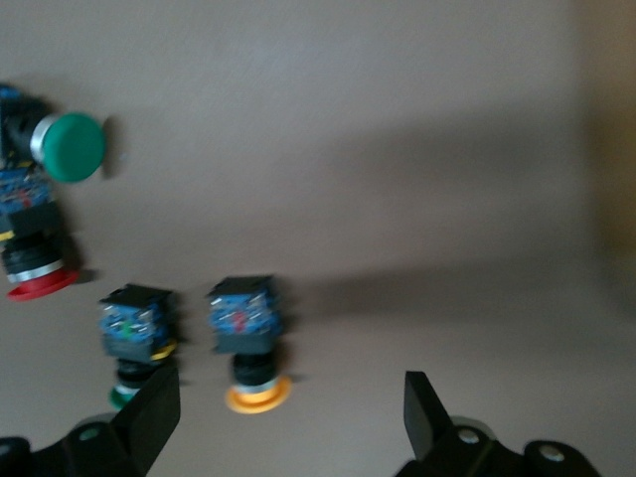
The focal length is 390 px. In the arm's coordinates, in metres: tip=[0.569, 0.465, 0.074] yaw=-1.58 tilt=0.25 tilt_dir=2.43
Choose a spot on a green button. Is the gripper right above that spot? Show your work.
Green button: pixel (74, 148)
Going straight down, the gripper lands at: (321, 300)
Gap right in the image: about -0.125 m
Gap up in the image: about 0.093 m
Image right, in the arm's axes = (cos(yaw), sin(yaw)) = (cos(-1.58), sin(-1.58)) = (-0.009, -1.000)
Image up, in the arm's axes = (-sin(yaw), cos(yaw)) = (1.000, -0.009)
Move = gap right * image right + gap up * image up = -0.125 * (-0.009, -1.000) + 0.093 * (1.000, -0.009) = (0.094, 0.124) m
Target = tip + move = (0.569, 0.465) + (0.094, 0.124) = (0.663, 0.589) m
Length of the move = sqrt(0.094^2 + 0.124^2) = 0.156 m
Lined up (within 0.02 m)? 0.156 >= 0.02, so no
